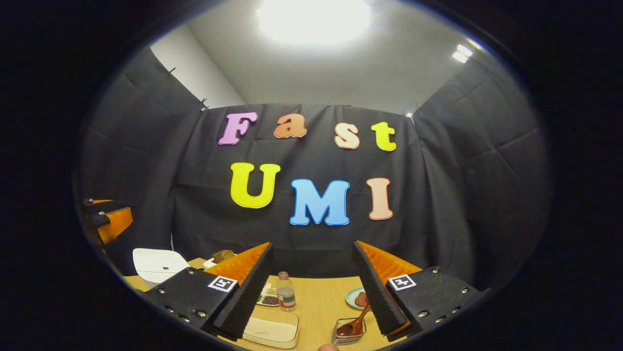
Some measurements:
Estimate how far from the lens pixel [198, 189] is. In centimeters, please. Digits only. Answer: 85
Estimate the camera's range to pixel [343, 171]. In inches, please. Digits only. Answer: 40
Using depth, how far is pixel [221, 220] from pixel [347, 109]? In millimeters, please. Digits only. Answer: 1377
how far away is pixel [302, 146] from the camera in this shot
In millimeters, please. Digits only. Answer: 1054
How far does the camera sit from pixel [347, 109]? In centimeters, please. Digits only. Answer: 124
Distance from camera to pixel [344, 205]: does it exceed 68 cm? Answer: yes
